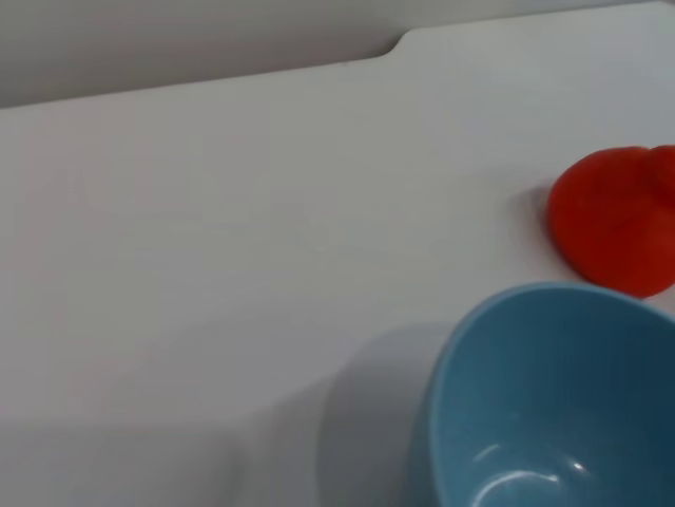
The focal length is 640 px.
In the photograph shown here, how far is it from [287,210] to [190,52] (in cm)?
12.3

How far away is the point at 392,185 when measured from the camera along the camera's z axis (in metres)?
0.359

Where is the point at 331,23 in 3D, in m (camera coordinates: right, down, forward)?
(0.001, -0.151, 0.421)

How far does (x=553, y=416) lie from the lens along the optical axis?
25.7cm

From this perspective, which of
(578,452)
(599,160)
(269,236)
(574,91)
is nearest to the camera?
(578,452)

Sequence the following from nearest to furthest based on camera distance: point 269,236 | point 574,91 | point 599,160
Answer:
point 269,236
point 599,160
point 574,91

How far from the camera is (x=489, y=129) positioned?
0.424 metres

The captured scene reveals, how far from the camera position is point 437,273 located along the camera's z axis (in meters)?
0.326

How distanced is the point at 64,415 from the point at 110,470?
26 mm

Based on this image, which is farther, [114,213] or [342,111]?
[342,111]

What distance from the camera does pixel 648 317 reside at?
23.0cm

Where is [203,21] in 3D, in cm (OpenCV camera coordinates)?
(-7.1, -13.1, 36.3)

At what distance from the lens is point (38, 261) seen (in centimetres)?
26.3

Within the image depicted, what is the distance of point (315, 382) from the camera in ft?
0.869

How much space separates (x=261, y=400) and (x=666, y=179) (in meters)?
0.223

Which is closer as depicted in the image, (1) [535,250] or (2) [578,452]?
(2) [578,452]

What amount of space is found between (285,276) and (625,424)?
15.2cm

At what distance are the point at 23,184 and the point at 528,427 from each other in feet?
0.781

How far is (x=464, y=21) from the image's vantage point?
504mm

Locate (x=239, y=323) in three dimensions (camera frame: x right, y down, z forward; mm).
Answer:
(-38, 29, 272)

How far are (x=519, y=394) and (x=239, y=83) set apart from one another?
236 millimetres

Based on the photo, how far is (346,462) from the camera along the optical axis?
24.8 centimetres

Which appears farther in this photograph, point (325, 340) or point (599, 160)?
point (599, 160)
